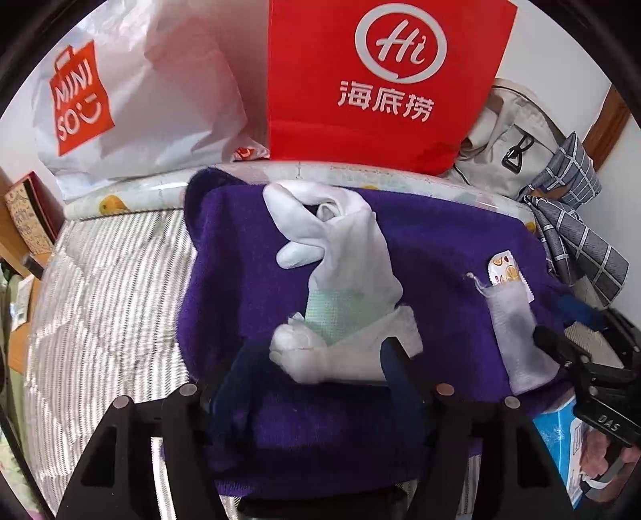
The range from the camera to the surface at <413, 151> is 23.4 cm.
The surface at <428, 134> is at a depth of 21.3 cm.
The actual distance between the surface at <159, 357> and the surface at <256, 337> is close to 7.7 cm.
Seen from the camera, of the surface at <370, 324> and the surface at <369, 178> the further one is the surface at <369, 178>.
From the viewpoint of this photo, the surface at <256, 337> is 15.7 cm away.
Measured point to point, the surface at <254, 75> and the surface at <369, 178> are 17.3 cm apart.
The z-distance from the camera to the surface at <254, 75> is 19.2 cm.
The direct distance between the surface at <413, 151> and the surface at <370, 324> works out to 20.5 cm.
